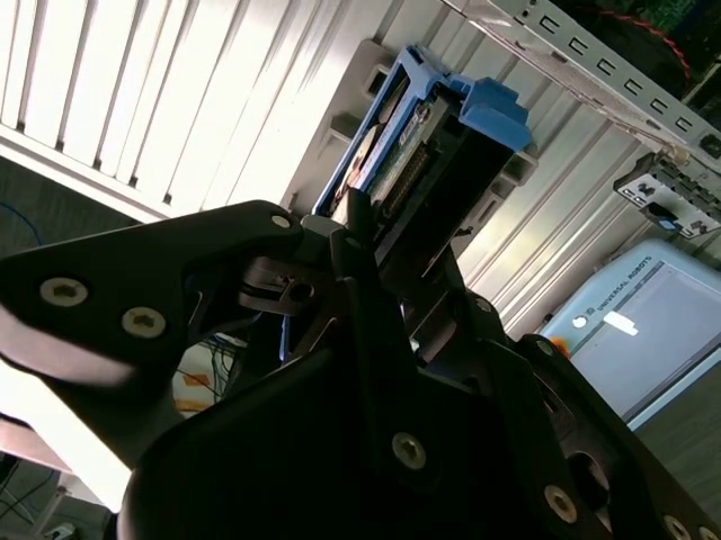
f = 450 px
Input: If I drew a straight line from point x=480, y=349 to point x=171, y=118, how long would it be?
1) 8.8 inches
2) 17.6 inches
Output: 2
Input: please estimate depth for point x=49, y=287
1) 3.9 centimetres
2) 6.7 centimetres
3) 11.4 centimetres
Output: 2
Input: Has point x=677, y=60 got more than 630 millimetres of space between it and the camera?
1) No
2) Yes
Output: 1
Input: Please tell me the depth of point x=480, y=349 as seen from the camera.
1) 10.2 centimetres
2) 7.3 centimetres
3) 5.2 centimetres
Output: 1
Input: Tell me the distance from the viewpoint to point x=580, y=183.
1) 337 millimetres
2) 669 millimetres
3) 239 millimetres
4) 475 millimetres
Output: 4
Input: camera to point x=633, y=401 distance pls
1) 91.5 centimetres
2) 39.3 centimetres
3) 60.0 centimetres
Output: 3
